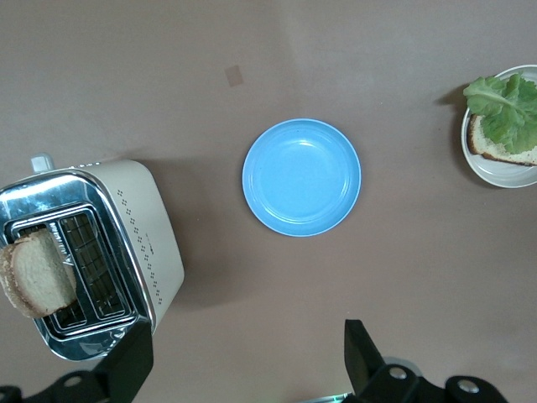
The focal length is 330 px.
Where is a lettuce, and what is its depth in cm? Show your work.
Position in the image: (506, 102)
Endpoints: (498, 78), (506, 150)
Apparent span = √((506 - 498)² + (150 - 78)²) = 72 px
Real span ≈ 12.1 cm
Distance = focal length × real span / apparent span = 330 × 12.1 / 72 = 55.5 cm
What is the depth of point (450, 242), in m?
0.597
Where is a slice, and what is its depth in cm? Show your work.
Position in the image: (39, 285)
Endpoints: (15, 242), (55, 310)
Apparent span = √((55 - 15)² + (310 - 242)²) = 79 px
Real span ≈ 9.3 cm
Distance = focal length × real span / apparent span = 330 × 9.3 / 79 = 38.8 cm
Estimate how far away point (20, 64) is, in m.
0.519
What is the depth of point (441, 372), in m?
0.654
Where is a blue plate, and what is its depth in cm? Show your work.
Position in the image: (300, 171)
Endpoints: (242, 177), (360, 177)
Apparent span = 360 - 242 = 118 px
Real span ≈ 19.7 cm
Distance = focal length × real span / apparent span = 330 × 19.7 / 118 = 55.1 cm
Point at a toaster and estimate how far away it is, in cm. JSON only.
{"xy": [101, 209], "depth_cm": 38.6}
